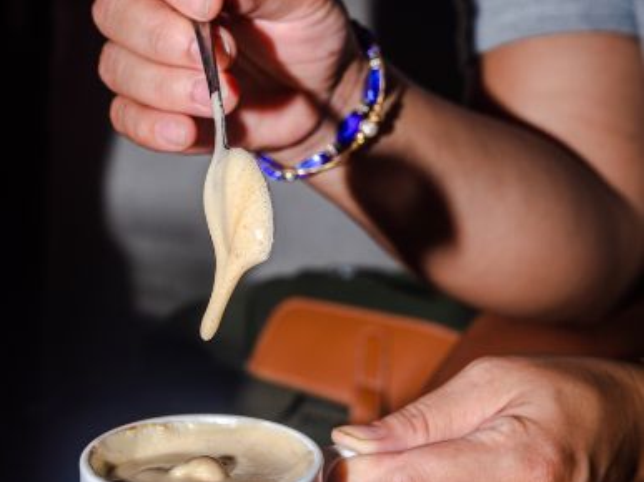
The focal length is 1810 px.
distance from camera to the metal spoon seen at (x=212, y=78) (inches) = 23.3
